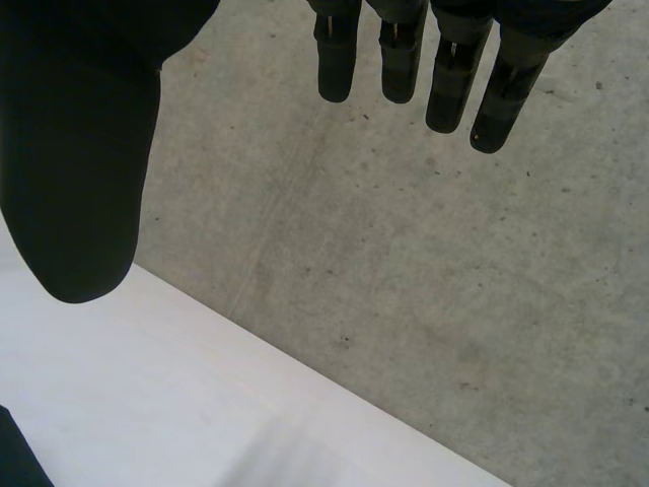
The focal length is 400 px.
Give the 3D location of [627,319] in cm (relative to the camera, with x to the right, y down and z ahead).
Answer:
(44.8, 11.5, 57.8)

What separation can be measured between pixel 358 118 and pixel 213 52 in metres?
0.293

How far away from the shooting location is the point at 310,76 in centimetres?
66.9

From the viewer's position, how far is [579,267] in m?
0.589

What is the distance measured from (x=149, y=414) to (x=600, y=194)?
0.663m

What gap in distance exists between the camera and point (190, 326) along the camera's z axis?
647 mm

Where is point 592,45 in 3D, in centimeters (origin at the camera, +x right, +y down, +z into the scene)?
(38.8, -27.9, 56.5)

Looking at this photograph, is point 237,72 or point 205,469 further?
point 237,72

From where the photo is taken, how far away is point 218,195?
72.5cm

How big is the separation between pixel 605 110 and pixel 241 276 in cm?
62.6

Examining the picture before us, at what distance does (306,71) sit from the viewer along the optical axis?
670mm

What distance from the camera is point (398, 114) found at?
63.8 centimetres

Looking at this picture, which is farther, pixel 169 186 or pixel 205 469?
pixel 169 186

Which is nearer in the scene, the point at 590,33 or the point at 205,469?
the point at 205,469

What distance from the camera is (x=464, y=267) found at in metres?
0.629

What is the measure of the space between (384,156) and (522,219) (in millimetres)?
232

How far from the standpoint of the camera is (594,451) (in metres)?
0.599

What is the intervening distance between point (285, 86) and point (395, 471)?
2.011 ft

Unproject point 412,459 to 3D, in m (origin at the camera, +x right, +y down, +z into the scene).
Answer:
(0.133, 0.318, 0.577)

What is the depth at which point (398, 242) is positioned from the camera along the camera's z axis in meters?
0.651

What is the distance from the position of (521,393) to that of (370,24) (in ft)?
2.072
